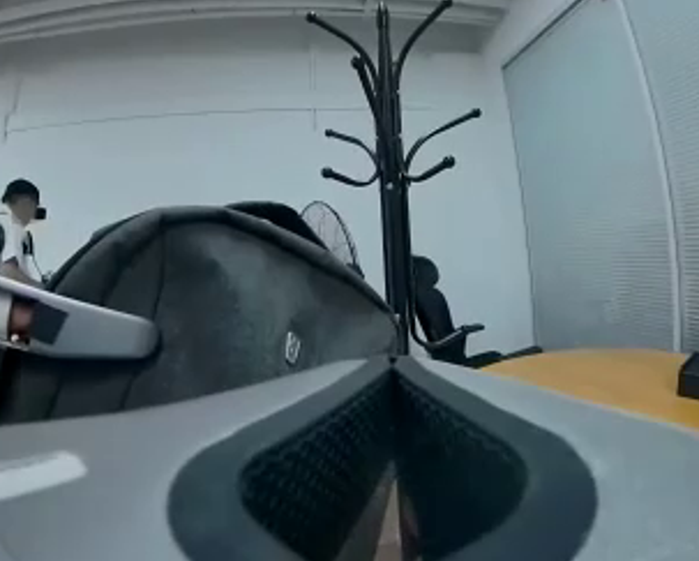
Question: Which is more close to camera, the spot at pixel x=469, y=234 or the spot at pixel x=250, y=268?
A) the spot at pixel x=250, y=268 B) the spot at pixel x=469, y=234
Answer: A

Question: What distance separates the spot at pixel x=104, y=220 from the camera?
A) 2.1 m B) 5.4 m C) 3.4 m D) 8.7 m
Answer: A

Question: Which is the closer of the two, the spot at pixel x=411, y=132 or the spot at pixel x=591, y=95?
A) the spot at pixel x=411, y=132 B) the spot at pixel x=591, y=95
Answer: B

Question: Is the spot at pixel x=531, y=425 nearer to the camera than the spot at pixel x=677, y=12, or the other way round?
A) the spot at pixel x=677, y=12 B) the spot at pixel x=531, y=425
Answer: B

